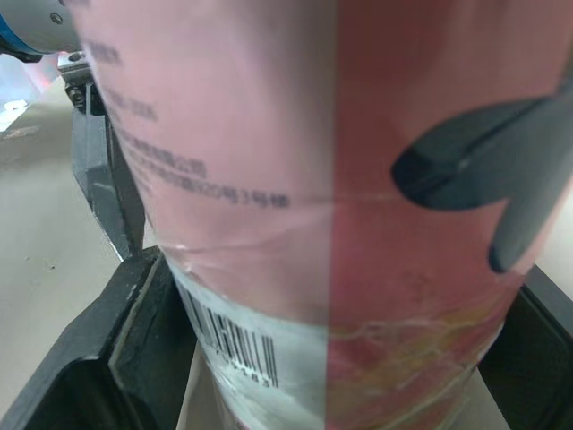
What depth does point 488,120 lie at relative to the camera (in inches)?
1.53

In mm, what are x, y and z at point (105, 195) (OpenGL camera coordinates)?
(-48, 5, -93)

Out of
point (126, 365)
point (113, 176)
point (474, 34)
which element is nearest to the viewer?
point (474, 34)

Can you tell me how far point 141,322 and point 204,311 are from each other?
0.011 meters

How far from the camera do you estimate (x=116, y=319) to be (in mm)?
58

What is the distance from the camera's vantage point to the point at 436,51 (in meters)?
0.034

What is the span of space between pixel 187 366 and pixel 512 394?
0.064 metres

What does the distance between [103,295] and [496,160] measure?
0.065 m

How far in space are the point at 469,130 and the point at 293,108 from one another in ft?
0.065

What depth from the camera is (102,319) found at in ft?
0.191

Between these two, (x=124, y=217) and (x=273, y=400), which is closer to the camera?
(x=273, y=400)

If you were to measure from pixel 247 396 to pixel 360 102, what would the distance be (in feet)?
0.175

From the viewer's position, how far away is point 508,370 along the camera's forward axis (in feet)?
0.219

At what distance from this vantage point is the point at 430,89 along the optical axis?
36mm

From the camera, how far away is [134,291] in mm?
63

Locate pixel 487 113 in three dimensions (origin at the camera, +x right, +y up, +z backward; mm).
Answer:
(22, 11, -38)

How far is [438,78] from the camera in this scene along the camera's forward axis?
0.117 ft

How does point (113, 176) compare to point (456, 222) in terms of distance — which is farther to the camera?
point (113, 176)

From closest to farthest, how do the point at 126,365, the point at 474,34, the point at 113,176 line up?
the point at 474,34, the point at 126,365, the point at 113,176

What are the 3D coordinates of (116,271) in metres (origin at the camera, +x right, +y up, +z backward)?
(-0.033, -0.011, -0.068)

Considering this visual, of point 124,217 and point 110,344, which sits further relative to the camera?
point 124,217

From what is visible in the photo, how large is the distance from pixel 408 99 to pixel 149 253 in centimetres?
5.8

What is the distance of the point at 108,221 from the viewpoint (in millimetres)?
94
